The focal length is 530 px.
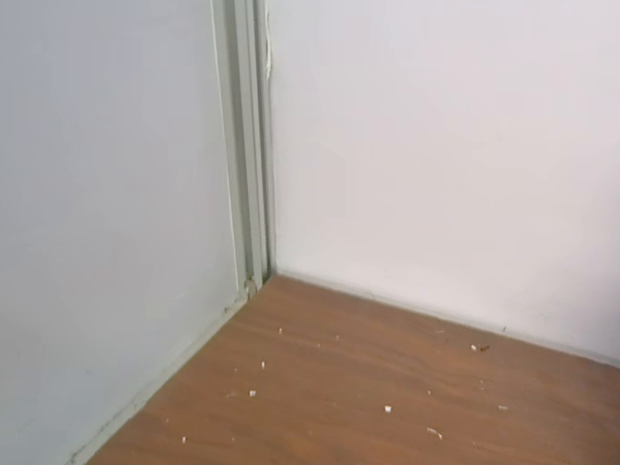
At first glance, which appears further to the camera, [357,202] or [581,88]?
[357,202]

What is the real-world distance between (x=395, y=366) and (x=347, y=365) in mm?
43

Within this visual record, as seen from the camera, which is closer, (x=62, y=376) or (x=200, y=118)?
(x=62, y=376)

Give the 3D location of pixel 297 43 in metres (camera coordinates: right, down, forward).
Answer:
(-0.003, -0.154, 0.537)

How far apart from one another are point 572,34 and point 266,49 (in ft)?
0.894

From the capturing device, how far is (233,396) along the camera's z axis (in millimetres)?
435

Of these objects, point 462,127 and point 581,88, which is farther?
point 462,127

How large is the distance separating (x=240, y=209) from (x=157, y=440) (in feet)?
0.758

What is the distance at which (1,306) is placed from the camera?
35.4 centimetres

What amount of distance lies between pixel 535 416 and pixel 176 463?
0.921 ft

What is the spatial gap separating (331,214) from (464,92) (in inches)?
7.16

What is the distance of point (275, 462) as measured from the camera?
1.218 feet

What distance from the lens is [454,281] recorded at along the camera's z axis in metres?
0.531

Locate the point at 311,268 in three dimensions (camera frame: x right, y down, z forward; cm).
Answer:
(0.6, 4.1, 61.2)

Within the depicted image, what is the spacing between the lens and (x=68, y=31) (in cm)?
39.4

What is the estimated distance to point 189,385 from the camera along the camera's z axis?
1.473 ft

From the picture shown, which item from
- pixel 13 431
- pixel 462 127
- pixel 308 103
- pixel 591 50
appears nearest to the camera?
pixel 13 431

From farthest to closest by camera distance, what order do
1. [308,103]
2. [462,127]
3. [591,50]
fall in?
[308,103] → [462,127] → [591,50]

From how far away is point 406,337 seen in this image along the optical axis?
1.686ft

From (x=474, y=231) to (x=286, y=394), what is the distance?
22.9 cm

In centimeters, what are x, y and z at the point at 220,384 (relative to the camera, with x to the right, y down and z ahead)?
(-6.9, 11.8, 45.1)

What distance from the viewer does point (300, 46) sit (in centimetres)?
53.7

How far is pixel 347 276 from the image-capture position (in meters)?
0.593
